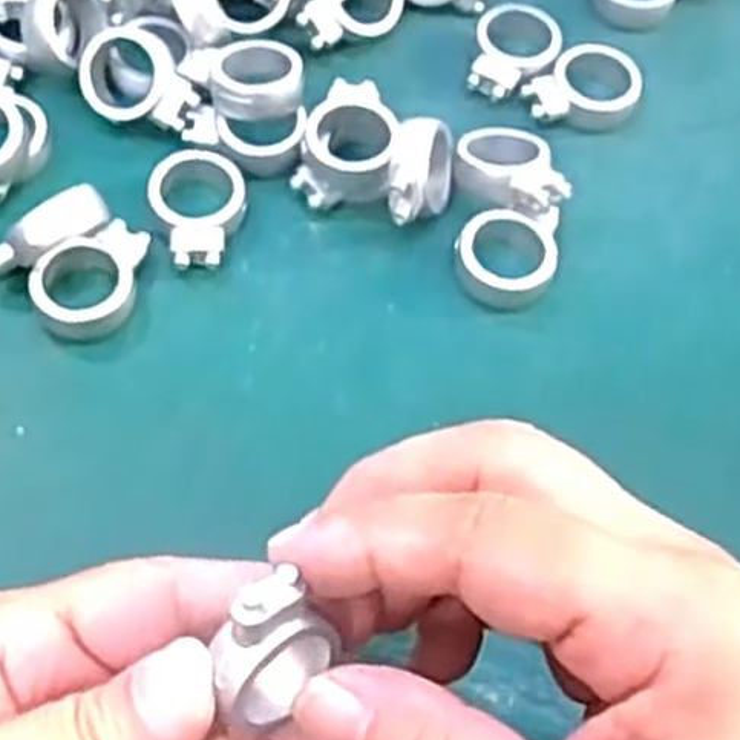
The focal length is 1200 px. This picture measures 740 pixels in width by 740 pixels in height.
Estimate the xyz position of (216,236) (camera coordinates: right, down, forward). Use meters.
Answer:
(-0.040, -0.035, 0.311)

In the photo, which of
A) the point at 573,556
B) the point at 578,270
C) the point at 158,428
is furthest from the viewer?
the point at 578,270

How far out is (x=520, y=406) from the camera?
0.302 m

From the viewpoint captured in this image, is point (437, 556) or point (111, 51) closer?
point (437, 556)

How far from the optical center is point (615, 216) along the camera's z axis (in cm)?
33.4

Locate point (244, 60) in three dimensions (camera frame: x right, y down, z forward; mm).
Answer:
(-35, -86, 329)

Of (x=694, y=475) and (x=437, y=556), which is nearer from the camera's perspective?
(x=437, y=556)

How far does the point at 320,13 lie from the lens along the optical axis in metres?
0.345

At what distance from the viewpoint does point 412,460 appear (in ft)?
0.750

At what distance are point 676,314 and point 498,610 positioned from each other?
148 millimetres

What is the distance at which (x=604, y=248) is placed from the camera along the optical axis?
1.075 feet

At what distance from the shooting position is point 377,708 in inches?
8.09

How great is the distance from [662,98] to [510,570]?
20.5 cm

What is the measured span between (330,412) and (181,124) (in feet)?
0.309

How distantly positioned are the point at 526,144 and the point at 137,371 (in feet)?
0.399

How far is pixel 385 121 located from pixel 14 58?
0.110 meters

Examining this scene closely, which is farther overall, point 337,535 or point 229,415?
point 229,415

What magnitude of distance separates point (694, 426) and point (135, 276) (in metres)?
0.148

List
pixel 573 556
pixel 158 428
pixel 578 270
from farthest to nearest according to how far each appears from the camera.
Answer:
1. pixel 578 270
2. pixel 158 428
3. pixel 573 556

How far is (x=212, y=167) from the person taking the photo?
0.319 meters

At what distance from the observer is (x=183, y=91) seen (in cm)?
32.7

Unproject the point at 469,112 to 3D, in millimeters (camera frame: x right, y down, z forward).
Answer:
(29, -75, 347)

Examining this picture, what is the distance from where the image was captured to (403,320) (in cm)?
30.9
